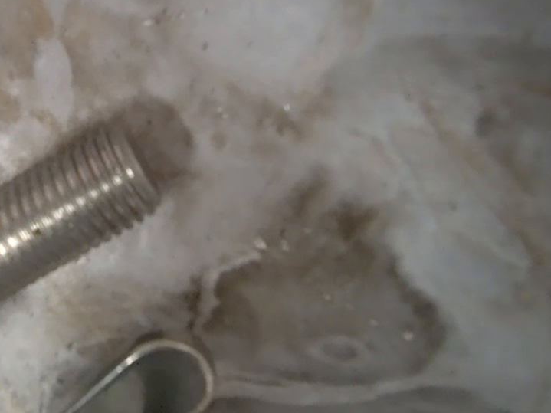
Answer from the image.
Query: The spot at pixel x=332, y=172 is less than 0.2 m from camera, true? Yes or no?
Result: yes
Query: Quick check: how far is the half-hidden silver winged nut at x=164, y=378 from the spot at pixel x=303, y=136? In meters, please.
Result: approx. 0.043 m
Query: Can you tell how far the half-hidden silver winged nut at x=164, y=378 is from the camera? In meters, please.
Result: approx. 0.085 m
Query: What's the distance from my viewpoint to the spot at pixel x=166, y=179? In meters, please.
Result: approx. 0.087 m
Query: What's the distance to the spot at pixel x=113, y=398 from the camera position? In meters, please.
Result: approx. 0.084 m
